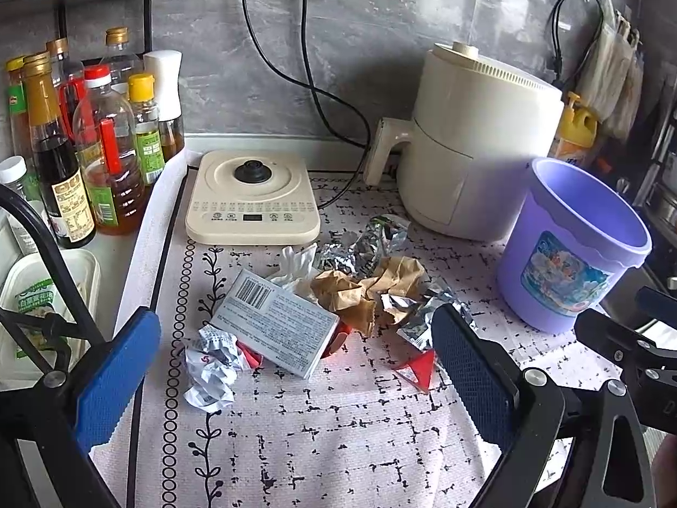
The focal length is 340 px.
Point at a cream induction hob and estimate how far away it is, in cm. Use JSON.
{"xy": [253, 206], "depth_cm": 44.1}
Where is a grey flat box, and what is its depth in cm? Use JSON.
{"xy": [273, 322], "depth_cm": 28.9}
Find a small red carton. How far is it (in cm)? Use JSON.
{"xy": [417, 365], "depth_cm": 26.0}
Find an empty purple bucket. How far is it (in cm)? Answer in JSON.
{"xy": [569, 247], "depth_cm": 25.6}
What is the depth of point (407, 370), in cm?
28.9
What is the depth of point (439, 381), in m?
0.276
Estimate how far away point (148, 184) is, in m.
0.459
